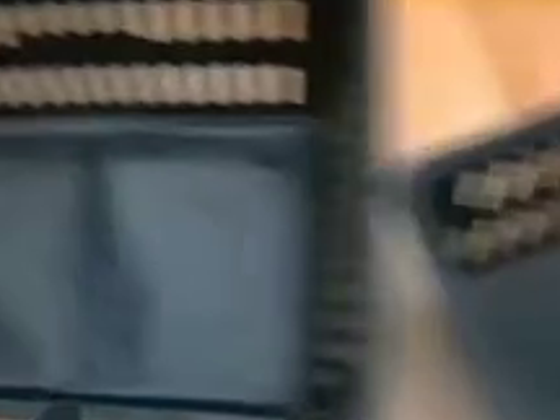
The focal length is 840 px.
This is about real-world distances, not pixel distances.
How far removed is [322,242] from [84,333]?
6.5 centimetres

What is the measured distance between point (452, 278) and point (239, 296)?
5.2cm

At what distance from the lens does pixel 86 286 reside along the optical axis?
21.7 cm

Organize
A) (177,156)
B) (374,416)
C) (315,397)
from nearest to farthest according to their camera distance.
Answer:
(374,416), (315,397), (177,156)

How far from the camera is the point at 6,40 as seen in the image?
216 mm

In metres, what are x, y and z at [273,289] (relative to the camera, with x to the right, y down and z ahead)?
(-0.002, 0.020, 0.217)

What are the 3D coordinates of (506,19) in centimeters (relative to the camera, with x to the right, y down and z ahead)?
(6.0, -5.1, 25.0)

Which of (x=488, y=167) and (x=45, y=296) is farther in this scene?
(x=45, y=296)

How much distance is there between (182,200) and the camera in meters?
0.228

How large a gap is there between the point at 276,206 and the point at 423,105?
0.049 meters

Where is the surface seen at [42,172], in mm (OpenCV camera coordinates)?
(-67, -11, 231)

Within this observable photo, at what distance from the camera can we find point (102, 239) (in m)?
0.222

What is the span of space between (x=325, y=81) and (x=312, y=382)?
7.8 centimetres

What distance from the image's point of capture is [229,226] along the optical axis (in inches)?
8.84

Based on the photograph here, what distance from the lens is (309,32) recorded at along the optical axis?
0.214 meters

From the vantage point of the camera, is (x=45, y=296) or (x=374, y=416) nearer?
(x=374, y=416)

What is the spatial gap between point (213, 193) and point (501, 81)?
0.082 m

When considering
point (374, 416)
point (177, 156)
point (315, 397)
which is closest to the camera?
point (374, 416)

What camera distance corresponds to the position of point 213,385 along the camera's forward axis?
8.16 inches

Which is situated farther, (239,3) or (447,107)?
(447,107)

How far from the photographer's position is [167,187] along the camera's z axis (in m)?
0.229

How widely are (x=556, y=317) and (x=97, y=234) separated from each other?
4.56 inches

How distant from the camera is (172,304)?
0.215 m
